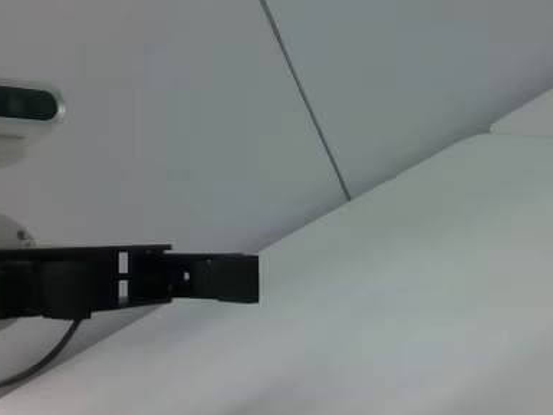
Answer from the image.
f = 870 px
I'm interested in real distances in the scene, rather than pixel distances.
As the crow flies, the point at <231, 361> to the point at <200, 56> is 34 cm.
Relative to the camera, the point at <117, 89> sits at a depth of 86 cm.
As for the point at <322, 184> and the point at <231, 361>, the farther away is the point at <322, 184>.
